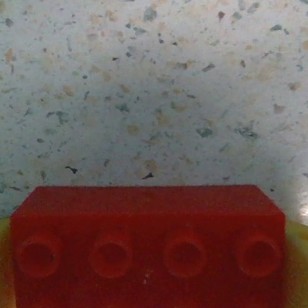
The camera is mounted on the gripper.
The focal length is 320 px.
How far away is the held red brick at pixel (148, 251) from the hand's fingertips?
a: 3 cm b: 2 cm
b
